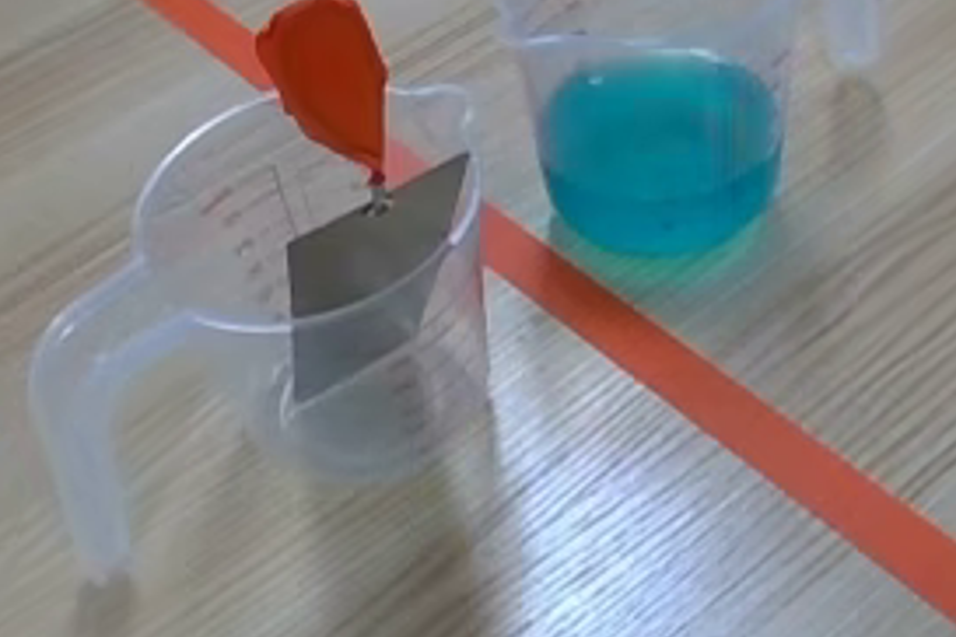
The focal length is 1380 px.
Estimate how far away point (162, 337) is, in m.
0.344
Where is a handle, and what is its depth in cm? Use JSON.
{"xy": [117, 330], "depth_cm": 35.6}
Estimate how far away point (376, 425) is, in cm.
38.2
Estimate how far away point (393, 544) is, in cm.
39.0
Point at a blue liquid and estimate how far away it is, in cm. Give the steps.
Position in the image: (663, 148)
Opposite edges: (544, 154), (779, 154)
Apparent size = 779 - 544 = 235 px
True size ≈ 7.1 cm
Depth = focal length · true size / apparent size = 1380 · 7.1 / 235 = 41.7 cm
